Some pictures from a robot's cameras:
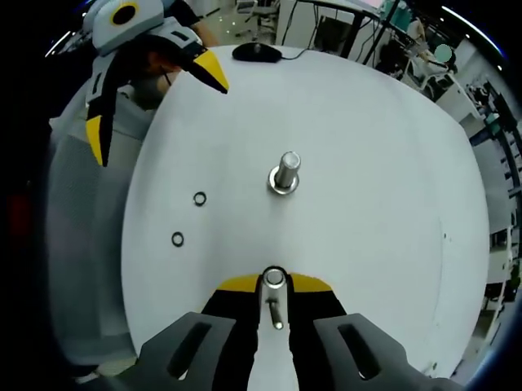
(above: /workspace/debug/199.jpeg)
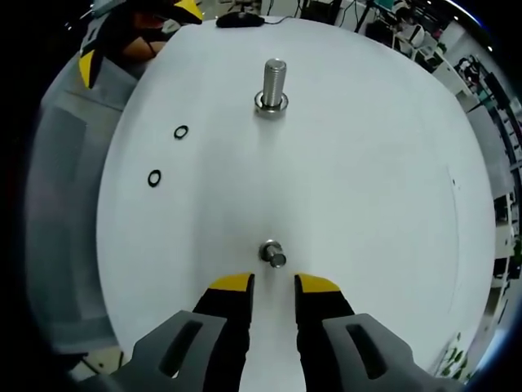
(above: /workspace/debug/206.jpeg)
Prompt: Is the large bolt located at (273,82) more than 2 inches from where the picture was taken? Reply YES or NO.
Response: YES

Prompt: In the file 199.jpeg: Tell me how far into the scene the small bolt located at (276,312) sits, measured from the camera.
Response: 5.9 inches

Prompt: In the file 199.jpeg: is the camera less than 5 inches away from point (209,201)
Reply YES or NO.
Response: NO

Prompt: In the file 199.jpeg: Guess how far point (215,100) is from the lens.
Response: 9.9 inches

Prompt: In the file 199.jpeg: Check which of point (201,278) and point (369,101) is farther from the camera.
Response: point (369,101)

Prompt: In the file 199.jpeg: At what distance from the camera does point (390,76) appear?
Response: 13.2 inches

